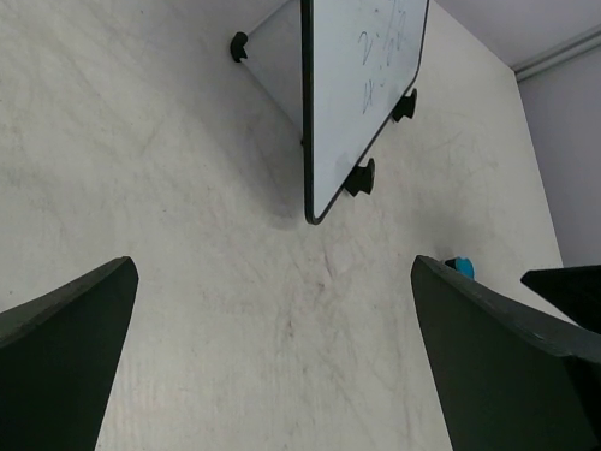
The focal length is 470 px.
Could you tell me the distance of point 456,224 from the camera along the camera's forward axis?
568 millimetres

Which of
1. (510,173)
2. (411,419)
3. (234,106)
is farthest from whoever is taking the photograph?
(510,173)

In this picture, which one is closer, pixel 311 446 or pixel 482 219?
pixel 311 446

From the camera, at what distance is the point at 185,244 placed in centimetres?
29.2

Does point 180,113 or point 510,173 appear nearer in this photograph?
point 180,113

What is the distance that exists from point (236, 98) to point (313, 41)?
0.387 feet

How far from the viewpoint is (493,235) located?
63.8 centimetres

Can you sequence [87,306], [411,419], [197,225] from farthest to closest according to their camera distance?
[411,419] > [197,225] > [87,306]

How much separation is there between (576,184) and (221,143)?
0.74 meters

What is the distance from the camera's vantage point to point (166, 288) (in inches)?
10.83

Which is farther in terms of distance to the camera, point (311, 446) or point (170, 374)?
point (311, 446)

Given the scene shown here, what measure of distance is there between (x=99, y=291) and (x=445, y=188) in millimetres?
511

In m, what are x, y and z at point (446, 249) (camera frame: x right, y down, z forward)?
(0.162, 0.027, 0.533)

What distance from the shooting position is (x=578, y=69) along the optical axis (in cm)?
88.0

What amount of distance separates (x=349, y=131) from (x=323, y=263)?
0.347ft

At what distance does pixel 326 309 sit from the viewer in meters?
0.37

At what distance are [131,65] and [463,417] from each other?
0.28m

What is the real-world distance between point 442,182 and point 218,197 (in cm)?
34.0

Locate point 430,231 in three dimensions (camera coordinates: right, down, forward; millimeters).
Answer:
(141, 6, 519)

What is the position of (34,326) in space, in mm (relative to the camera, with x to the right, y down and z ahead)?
(-51, 19, 87)

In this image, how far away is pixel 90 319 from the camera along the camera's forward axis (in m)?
0.11

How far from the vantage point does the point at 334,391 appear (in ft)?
1.15

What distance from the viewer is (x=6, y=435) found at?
0.08 m
